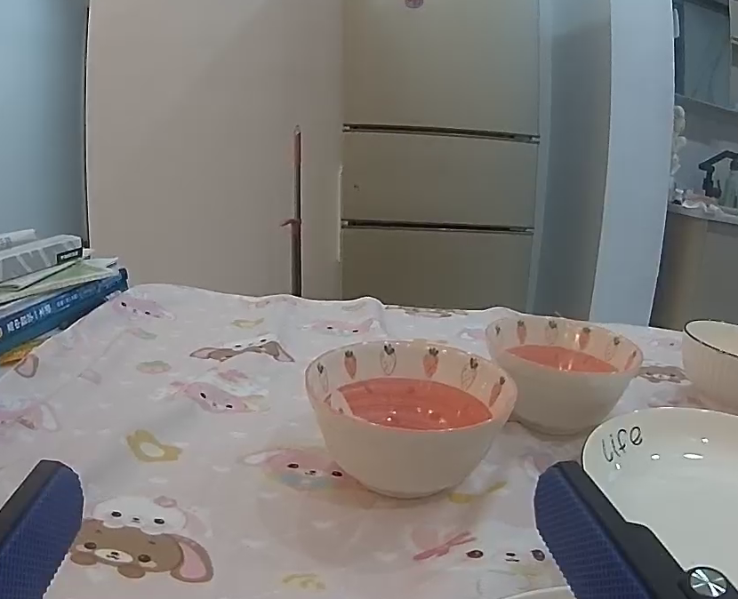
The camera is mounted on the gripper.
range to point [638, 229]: 1.52 meters
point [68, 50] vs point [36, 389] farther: point [68, 50]
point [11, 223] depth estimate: 2.93 meters
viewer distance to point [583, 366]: 0.42 meters
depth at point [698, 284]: 1.57 meters
